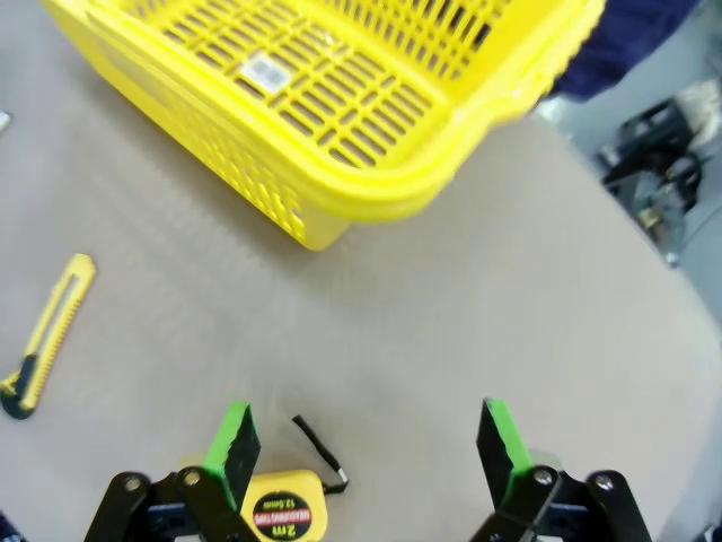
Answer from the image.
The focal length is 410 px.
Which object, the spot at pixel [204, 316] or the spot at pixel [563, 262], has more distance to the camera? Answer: I'd go with the spot at pixel [563, 262].
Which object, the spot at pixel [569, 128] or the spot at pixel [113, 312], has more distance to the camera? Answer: I'd go with the spot at pixel [569, 128].
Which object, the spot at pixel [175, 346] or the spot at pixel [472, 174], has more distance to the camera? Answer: I'd go with the spot at pixel [472, 174].
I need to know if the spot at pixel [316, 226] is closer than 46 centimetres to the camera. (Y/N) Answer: Y
